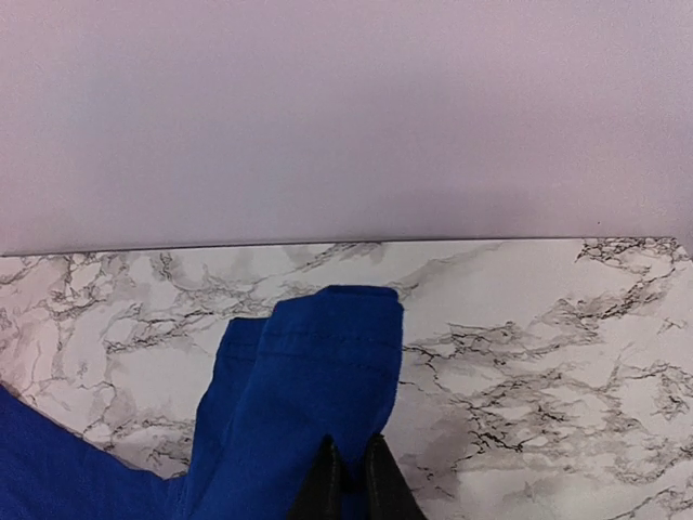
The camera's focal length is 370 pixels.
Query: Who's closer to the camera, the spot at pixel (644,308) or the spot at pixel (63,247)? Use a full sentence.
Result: Of the spot at pixel (644,308) and the spot at pixel (63,247), the one in front from the camera's view is the spot at pixel (644,308).
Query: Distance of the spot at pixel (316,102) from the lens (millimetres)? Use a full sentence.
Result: From the viewpoint of this photo, the spot at pixel (316,102) is 216 millimetres away.
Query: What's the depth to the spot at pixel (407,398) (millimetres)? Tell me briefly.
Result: The depth of the spot at pixel (407,398) is 228 millimetres.
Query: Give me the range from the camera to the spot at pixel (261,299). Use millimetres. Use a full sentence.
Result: From where the picture was taken, the spot at pixel (261,299) is about 297 millimetres away.
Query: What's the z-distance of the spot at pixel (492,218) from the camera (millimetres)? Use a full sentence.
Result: The estimated depth of the spot at pixel (492,218) from the camera is 273 millimetres.
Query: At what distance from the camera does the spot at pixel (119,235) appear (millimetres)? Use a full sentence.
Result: The camera's distance to the spot at pixel (119,235) comes out to 364 millimetres.
